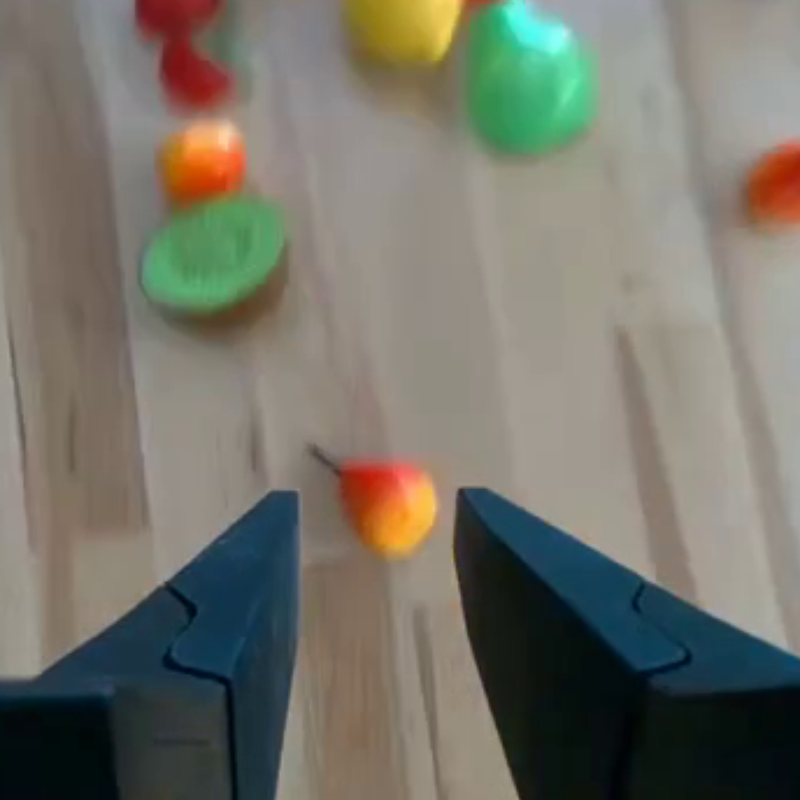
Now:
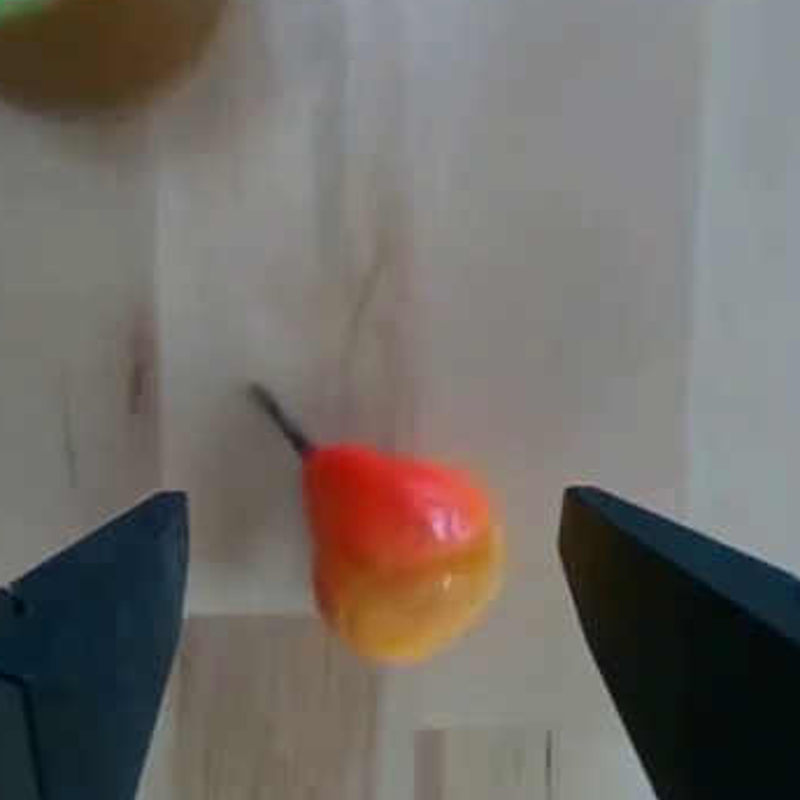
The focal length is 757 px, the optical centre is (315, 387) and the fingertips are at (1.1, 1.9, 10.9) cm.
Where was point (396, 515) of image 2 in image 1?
[387, 485]
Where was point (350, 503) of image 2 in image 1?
[364, 488]
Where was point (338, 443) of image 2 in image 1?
[353, 467]
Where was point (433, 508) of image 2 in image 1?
[403, 481]
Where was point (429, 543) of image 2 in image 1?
[404, 496]
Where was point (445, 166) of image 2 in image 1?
[383, 333]
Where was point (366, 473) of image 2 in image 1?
[369, 473]
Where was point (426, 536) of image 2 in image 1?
[402, 493]
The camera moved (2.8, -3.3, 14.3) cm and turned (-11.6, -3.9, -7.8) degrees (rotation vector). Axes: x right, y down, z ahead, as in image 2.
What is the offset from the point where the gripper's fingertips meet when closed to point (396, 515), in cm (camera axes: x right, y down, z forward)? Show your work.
Same point in image 1: (387, 485)
Lens distortion: small
With the camera's turn undone = (387, 485) rotated by (11.6, 3.9, 7.8) degrees = (435, 344)
Disparity in y = 344 − 515 = -171 px
Pixels from centre = 344 − 387 = -43 px
Depth = (focal length × move down − pixels from centre × move ahead) ÷ disparity = (757 × (-3.3) − (-43) × 14.3) ÷ (-171) = (-2498.1 − (-614.9)) ÷ (-171) = -1883.2 ÷ (-171) = 11.0 cm
Right of the camera = (x − centre x) × depth ÷ focal length = (396 − 315) × 11.0 ÷ 757 = 1.2 cm
Down from the camera = (y − centre y) × depth ÷ focal length = (515 − 387) × 11.0 ÷ 757 = 1.9 cm
From the fingertips = (right, down, depth) − fingertips = (1.2, 1.9, 11.0) − (1.1, 1.9, 10.9) = (0.1, 0.0, 0.1) cm
Is that point where the fingertips would close? yes
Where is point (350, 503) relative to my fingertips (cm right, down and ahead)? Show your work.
Same point in image 1: (364, 488)
Lens distortion: small
With the camera's turn undone = (364, 488) rotated by (11.6, 3.9, 7.8) degrees = (412, 344)
Disparity in y = 344 − 503 = -159 px
Pixels from centre = 344 − 387 = -43 px
Depth = (focal length × move down − pixels from centre × move ahead) ÷ disparity = (757 × (-3.3) − (-43) × 14.3) ÷ (-159) = (-2498.1 − (-614.9)) ÷ (-159) = -1883.2 ÷ (-159) = 11.8 cm
Right of the camera = (x − centre x) × depth ÷ focal length = (350 − 315) × 11.8 ÷ 757 = 0.5 cm
Down from the camera = (y − centre y) × depth ÷ focal length = (503 − 387) × 11.8 ÷ 757 = 1.8 cm
From the fingertips = (right, down, depth) − fingertips = (0.5, 1.8, 11.8) − (1.1, 1.9, 10.9) = (-0.6, -0.1, 0.9) cm
Is that point where the fingertips would close? maybe
